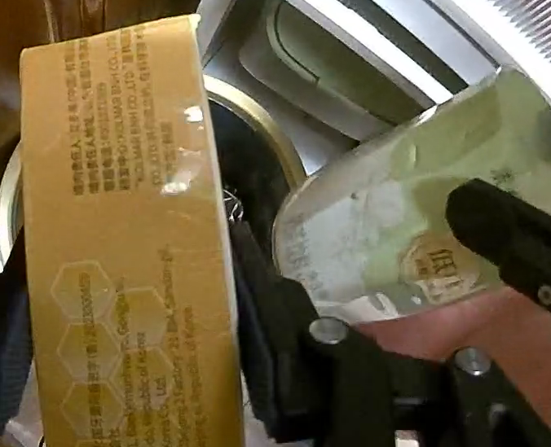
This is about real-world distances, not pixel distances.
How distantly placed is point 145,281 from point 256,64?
0.36 m

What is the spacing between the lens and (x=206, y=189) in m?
0.11

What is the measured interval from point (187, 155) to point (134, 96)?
0.060 ft

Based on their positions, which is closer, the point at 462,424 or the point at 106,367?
the point at 462,424

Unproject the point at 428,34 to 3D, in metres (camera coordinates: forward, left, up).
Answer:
(0.246, -0.086, 0.094)

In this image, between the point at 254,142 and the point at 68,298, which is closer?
the point at 68,298

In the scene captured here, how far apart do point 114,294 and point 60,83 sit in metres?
0.05

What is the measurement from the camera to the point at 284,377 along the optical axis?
0.271 ft

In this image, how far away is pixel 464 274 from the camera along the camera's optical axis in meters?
0.13

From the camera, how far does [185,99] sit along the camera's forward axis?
10.9 cm

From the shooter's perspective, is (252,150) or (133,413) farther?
(252,150)

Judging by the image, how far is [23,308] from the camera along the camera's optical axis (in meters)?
0.09

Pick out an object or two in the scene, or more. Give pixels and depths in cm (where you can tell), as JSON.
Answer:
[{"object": "yellow carton box", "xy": [130, 268], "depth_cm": 10.1}, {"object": "bottle", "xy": [381, 208]}]

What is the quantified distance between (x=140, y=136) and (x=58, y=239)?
29 millimetres

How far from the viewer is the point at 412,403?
0.08 meters

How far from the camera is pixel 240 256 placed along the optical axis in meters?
0.11

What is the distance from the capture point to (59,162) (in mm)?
102

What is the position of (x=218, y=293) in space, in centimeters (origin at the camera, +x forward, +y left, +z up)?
(10.3, 1.1, -1.5)
